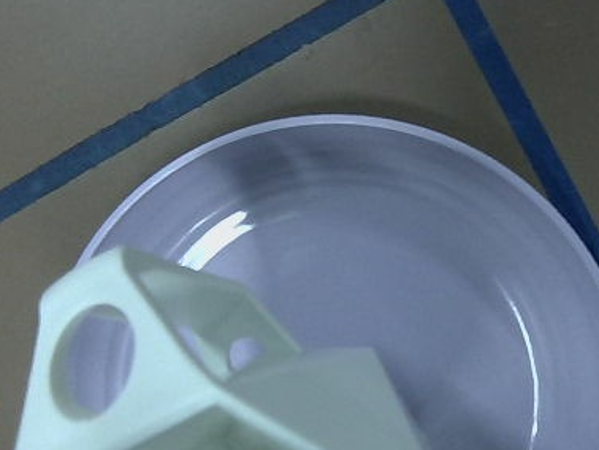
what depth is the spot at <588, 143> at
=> 24.9 cm.
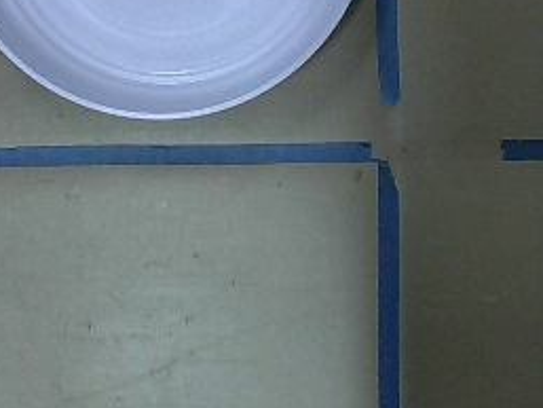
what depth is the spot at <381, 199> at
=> 48.4 cm.
